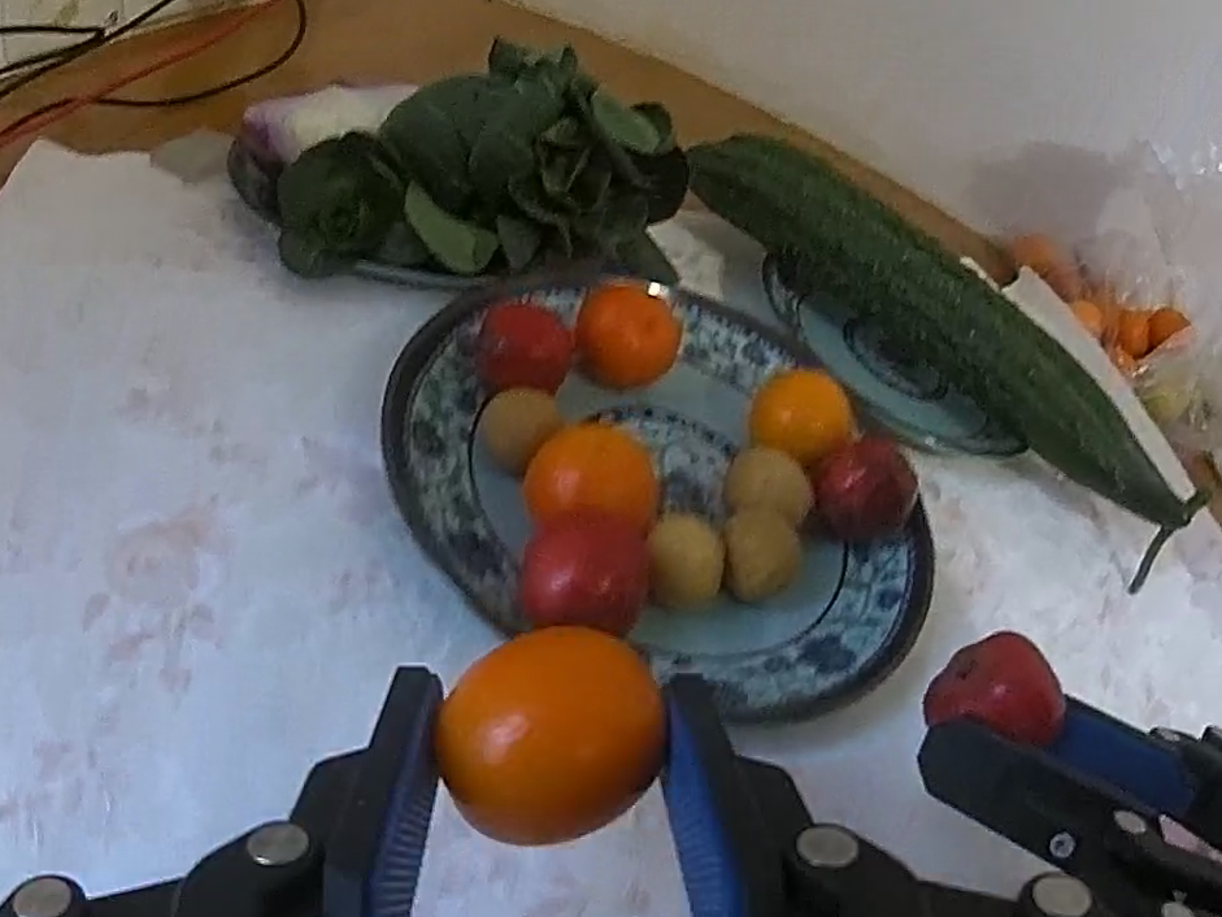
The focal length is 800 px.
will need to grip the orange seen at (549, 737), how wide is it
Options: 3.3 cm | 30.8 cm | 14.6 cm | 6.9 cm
3.3 cm
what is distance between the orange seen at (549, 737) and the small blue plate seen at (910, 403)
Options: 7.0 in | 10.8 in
10.8 in
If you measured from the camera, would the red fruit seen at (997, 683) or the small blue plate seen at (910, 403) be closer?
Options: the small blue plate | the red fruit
the red fruit
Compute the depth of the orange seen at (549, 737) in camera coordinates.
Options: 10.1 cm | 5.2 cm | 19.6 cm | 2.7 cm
10.1 cm
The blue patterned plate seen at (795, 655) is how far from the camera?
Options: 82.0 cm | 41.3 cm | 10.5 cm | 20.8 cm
20.8 cm
